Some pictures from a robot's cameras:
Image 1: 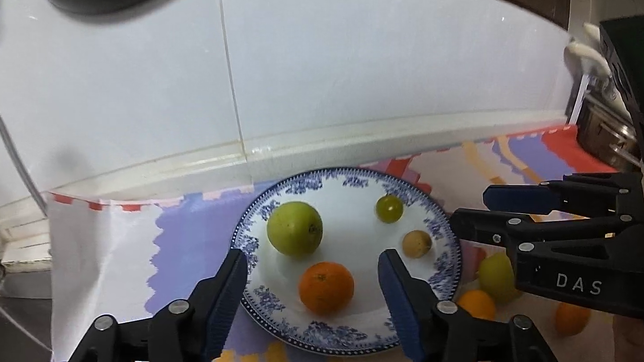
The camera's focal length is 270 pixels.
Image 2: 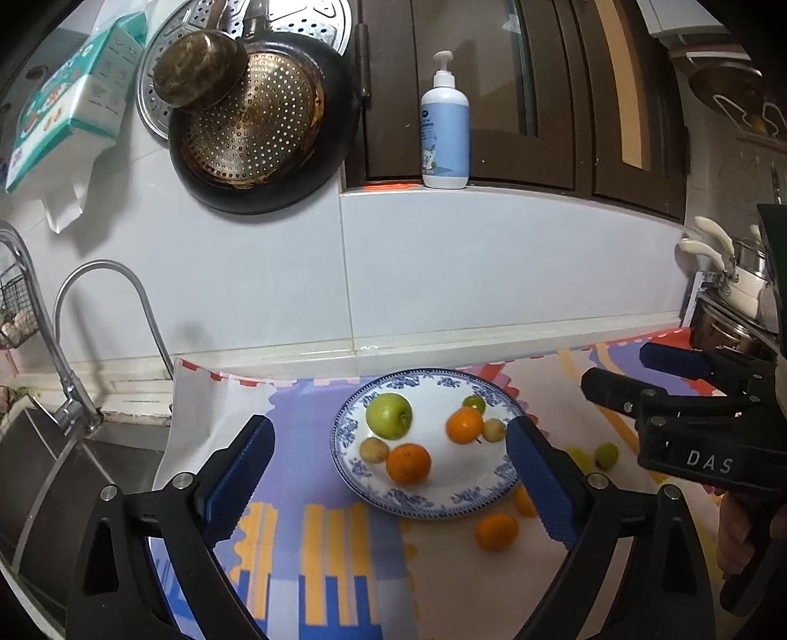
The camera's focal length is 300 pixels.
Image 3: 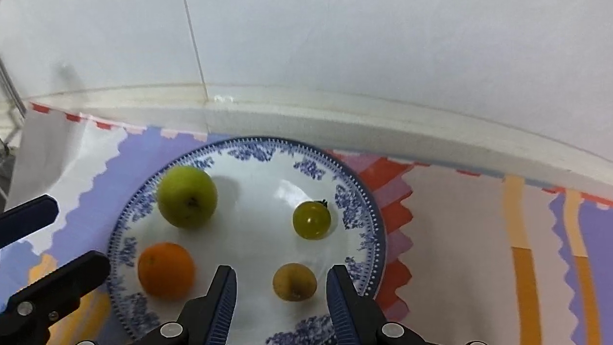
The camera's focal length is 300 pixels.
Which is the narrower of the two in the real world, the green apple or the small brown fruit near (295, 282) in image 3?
The small brown fruit.
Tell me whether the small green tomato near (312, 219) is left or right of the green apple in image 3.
Right.
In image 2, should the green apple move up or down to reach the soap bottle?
Up.
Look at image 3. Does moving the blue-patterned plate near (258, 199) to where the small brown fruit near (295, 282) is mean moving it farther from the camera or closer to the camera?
Closer.
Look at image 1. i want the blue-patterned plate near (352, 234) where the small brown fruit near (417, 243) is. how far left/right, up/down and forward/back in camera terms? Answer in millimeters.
Right: 56 mm, down: 4 mm and back: 32 mm.
